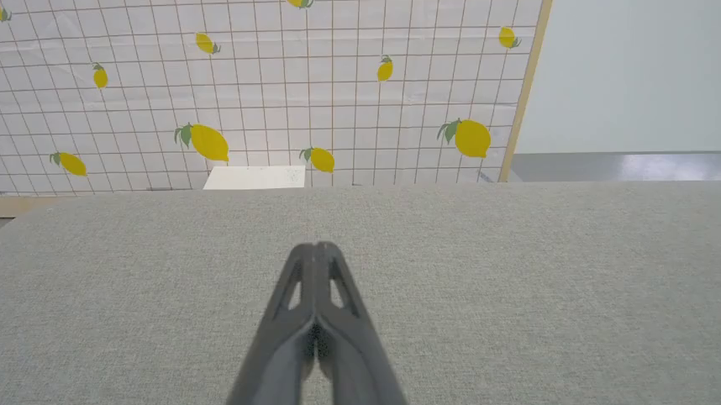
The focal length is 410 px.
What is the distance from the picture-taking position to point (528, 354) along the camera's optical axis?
25.8 cm

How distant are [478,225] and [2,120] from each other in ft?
3.435

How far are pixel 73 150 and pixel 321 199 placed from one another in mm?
801

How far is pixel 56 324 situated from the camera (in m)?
0.259

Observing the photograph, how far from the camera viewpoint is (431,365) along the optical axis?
0.809 feet

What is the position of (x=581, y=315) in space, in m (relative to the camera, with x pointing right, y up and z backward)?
(0.145, -0.075, -0.288)

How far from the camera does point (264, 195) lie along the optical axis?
0.430 m

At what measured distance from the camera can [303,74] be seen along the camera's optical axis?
858 millimetres

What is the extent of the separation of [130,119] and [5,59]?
0.906 ft

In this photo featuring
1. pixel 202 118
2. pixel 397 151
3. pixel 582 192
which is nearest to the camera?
pixel 582 192

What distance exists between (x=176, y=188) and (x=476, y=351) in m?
0.884

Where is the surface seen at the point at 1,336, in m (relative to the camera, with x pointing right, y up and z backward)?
(-0.256, -0.096, -0.250)

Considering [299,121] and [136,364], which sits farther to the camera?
[299,121]

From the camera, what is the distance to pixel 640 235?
0.379m

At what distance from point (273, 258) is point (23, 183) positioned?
0.985 m

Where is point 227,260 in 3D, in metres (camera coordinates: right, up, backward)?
(-0.109, -0.048, -0.324)

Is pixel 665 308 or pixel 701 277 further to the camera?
pixel 701 277

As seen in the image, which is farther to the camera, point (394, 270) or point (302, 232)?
point (302, 232)

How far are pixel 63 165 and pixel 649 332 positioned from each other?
3.650 feet

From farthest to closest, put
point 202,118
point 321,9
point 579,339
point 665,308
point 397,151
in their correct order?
point 397,151
point 202,118
point 321,9
point 665,308
point 579,339

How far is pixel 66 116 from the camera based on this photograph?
844 mm

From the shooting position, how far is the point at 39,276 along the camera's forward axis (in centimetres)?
30.8

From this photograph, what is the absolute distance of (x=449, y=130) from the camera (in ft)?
3.144
